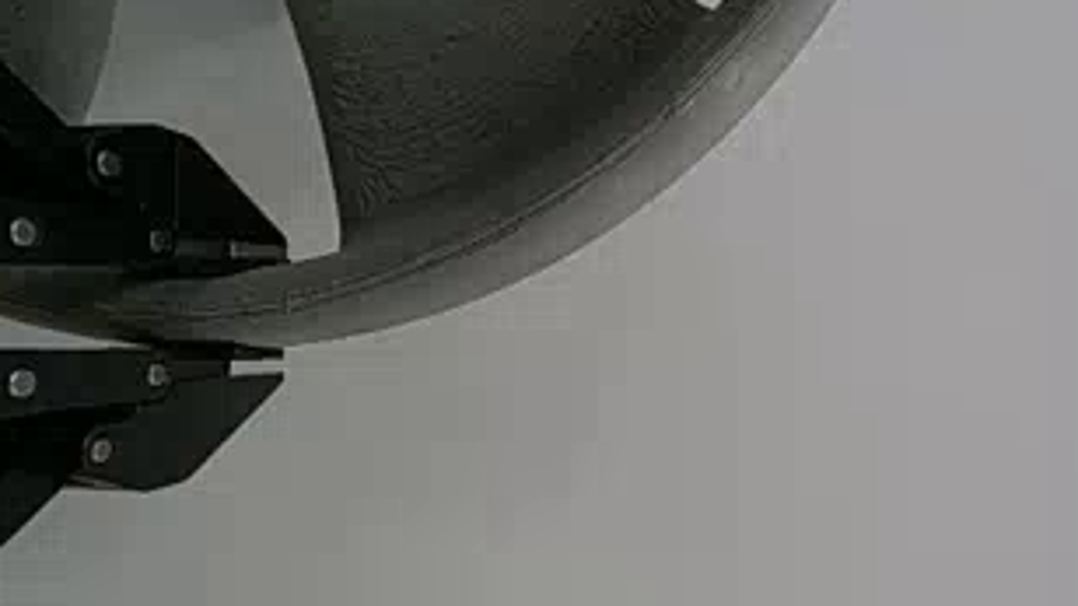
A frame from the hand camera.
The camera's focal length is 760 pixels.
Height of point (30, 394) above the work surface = 17.4 cm.
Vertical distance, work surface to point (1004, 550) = 0.0 cm.
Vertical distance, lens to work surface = 26.8 cm.
